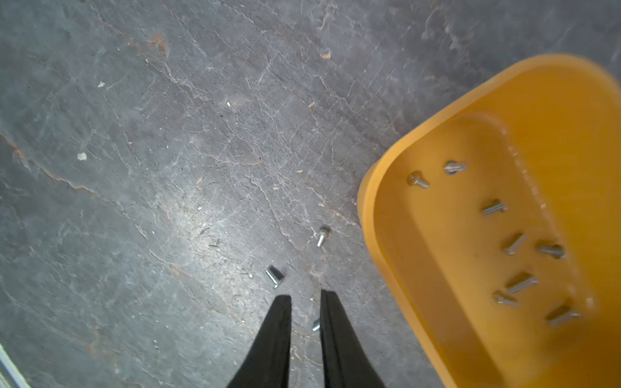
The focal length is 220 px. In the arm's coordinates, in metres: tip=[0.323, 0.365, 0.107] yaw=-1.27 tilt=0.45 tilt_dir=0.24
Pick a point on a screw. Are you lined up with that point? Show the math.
Screw: pixel (415, 179)
Going straight down, the gripper lands at: (304, 248)
Offset right in the image ≈ 0.094 m
Offset up in the image ≈ 0.057 m
Image right, in the arm's axes = (cos(yaw), sin(yaw)) = (cos(-1.27), sin(-1.27)) = (0.296, -0.955)
Image up, in the arm's axes = (-sin(yaw), cos(yaw)) = (0.955, 0.296)
Move = offset right * image right + offset up * image up = 0.094 * (0.296, -0.955) + 0.057 * (0.955, 0.296) = (0.082, -0.073) m
Goal = tip + move = (0.323, 0.365) + (0.082, -0.073) = (0.405, 0.292) m
Distance to move = sqrt(0.082^2 + (-0.073)^2) = 0.110 m
Lined up (within 0.02 m)? 0.110 >= 0.02, so no
